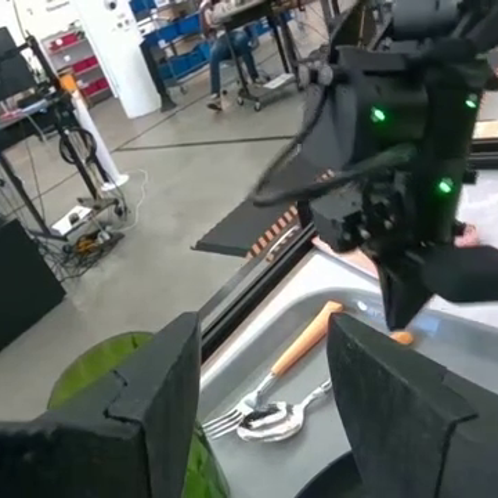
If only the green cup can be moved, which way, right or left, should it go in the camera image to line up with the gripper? Right.
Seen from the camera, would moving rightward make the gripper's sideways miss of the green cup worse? Yes.
